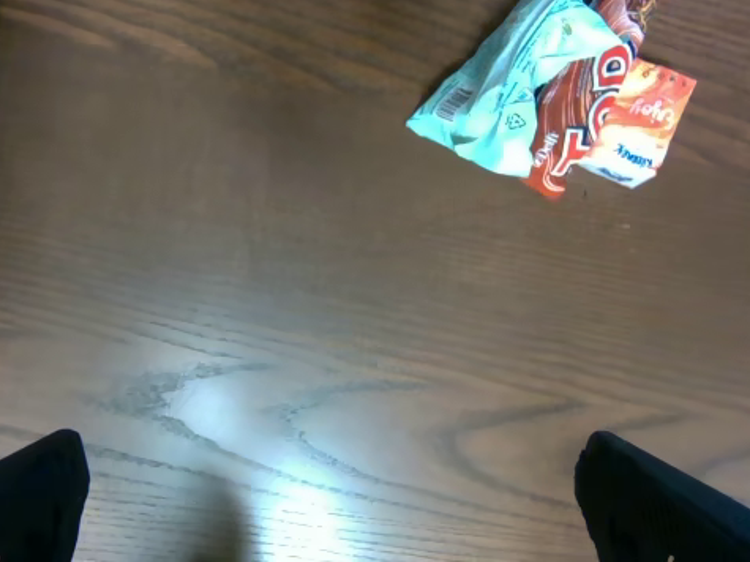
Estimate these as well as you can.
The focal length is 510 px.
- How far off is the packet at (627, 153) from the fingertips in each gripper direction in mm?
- 183 mm right, then 3 mm up, then 246 mm forward
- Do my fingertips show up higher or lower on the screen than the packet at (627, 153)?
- lower
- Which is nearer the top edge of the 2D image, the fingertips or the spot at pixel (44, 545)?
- the fingertips
